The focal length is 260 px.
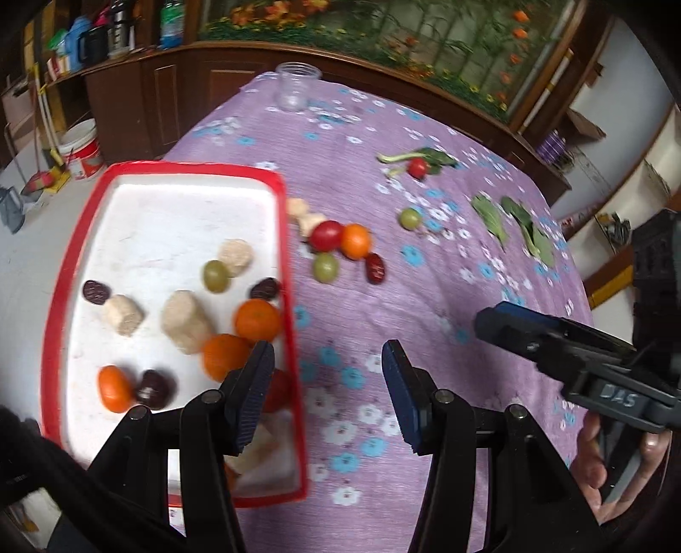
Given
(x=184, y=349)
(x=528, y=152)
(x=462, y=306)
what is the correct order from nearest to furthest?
(x=184, y=349)
(x=462, y=306)
(x=528, y=152)

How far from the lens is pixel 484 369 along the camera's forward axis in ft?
0.78

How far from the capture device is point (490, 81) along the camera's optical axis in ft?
3.00

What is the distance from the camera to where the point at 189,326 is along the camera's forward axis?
156 mm

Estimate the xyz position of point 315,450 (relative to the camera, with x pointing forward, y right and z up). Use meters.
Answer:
(0.169, -0.009, -0.131)

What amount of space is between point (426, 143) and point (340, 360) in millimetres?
489

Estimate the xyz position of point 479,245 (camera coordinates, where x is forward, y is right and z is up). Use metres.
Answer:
(0.340, 0.226, 0.049)

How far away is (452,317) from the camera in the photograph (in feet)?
0.86

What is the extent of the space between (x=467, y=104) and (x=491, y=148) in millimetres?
334

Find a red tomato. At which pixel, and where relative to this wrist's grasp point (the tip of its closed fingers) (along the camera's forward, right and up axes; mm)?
[326,235], offset (100, -1, 73)

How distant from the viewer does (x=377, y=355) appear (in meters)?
0.22

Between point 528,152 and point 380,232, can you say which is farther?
point 528,152

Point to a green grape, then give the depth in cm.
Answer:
(326,267), 23.3 cm

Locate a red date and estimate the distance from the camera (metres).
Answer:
[376, 268], 0.251 metres

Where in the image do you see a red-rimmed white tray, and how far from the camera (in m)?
(285,255), 0.219 m

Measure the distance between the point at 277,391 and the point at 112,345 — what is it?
0.14 m

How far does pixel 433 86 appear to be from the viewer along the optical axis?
982 millimetres

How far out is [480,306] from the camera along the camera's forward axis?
0.928ft

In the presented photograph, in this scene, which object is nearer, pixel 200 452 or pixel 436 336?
pixel 200 452

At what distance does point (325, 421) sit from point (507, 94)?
5.587ft

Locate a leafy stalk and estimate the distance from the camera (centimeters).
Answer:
[436, 156], 42.8 centimeters

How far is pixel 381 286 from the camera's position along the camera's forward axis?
0.26 m

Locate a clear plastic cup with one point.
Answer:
(296, 87)
